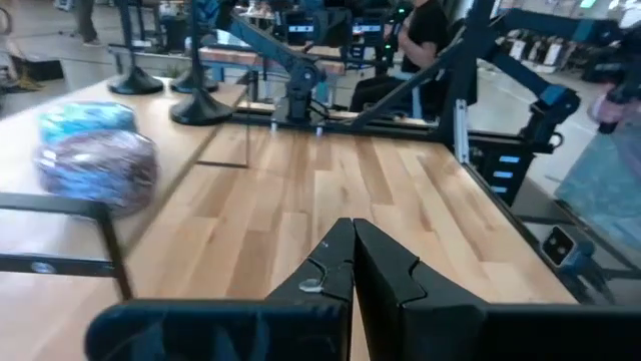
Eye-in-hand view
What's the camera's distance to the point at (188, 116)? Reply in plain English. It's about 36.4 cm away.
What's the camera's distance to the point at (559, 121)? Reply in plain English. It's about 83.3 cm away.
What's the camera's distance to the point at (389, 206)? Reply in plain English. It's about 53.8 cm away.
